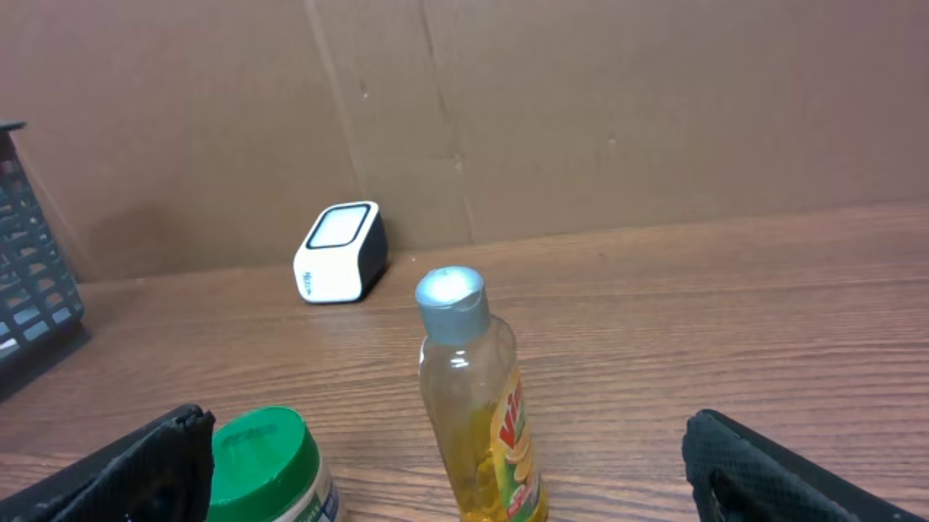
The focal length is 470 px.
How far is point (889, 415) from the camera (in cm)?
28.5
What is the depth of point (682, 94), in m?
0.525
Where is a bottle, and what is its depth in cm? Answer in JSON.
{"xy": [469, 374], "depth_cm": 21.0}
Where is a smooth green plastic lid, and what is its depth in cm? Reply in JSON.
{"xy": [266, 454], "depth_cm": 25.1}
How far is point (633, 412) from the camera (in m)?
0.329
